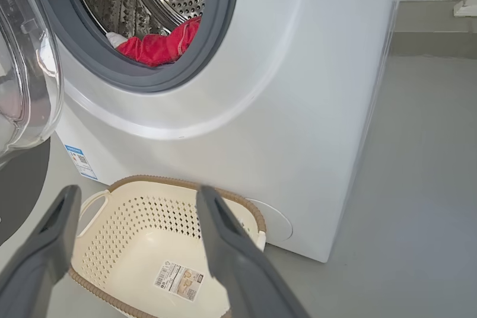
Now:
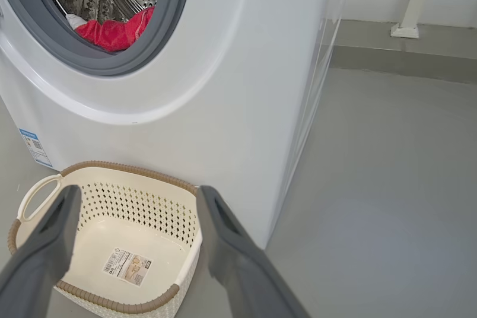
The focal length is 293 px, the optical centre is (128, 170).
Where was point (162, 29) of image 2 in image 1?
[208, 45]
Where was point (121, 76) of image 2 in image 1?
[166, 91]
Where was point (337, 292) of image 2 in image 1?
[412, 309]
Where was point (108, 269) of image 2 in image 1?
[159, 283]
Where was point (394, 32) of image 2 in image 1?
[457, 11]
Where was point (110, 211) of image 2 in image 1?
[158, 223]
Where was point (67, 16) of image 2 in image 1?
[108, 35]
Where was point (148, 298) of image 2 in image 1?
[203, 314]
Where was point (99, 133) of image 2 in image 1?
[145, 147]
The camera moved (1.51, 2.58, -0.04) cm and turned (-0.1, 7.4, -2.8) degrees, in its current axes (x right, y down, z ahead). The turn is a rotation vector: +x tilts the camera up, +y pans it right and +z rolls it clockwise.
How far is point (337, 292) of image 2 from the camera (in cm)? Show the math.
Match in image 1: (412, 309)
Lens distortion: too large to triangulate
Depth by eye ≈ 45.5 cm
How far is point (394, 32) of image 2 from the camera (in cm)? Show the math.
Match in image 1: (457, 11)
Lens distortion: too large to triangulate
Depth by eye ≈ 89.7 cm
